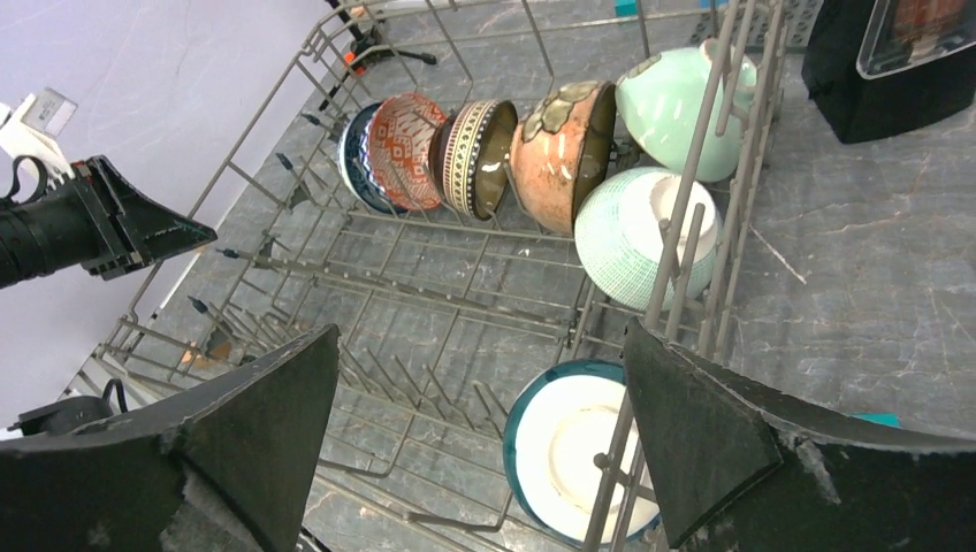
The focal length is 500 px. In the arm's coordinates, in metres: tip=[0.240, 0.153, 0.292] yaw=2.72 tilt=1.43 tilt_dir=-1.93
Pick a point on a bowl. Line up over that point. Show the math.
Bowl: at (564, 135)
Spot straight below the gripper: (597, 440)
Error right in the picture ≈ 0.007 m (measured in the arm's xy plane; from this camera angle, the point appears left of the landing spot)
Error up in the picture ≈ 0.207 m
Picture right, in the arm's axes = (cos(yaw), sin(yaw)) = (cos(2.72), sin(2.72)) = (-0.912, 0.409)
Picture up, in the arm's axes = (-sin(yaw), cos(yaw)) = (-0.409, -0.912)
Move = error right × picture right + error up × picture up = 0.007 × (-0.912, 0.409) + 0.207 × (-0.409, -0.912) = (-0.091, -0.186) m
Target = tip + move = (0.240, 0.153) + (-0.091, -0.186) = (0.149, -0.033) m
Length of the move = √((-0.091)² + (-0.186)²) = 0.207 m
Lined up already (within 0.02 m)? 0.207 ≥ 0.02, so no
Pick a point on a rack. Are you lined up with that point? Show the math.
Rack: at (462, 299)
Spot straight below the gripper: (597, 440)
Error right in the picture ≈ -0.143 m
Error up in the picture ≈ 0.174 m
Picture right, in the arm's axes = (cos(yaw), sin(yaw)) = (cos(2.72), sin(2.72)) = (-0.912, 0.409)
Picture up, in the arm's axes = (-sin(yaw), cos(yaw)) = (-0.409, -0.912)
Move = error right × picture right + error up × picture up = -0.143 × (-0.912, 0.409) + 0.174 × (-0.409, -0.912) = (0.059, -0.217) m
Target = tip + move = (0.240, 0.153) + (0.059, -0.217) = (0.299, -0.064) m
Length of the move = √(0.059² + (-0.217)²) = 0.225 m
Lined up (within 0.02 m)? 0.225 ≥ 0.02, so no
